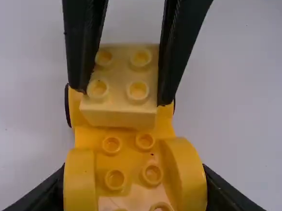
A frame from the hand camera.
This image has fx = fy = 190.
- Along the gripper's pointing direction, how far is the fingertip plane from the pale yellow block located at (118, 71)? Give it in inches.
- 0.5 inches
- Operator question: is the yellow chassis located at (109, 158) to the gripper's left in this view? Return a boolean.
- True
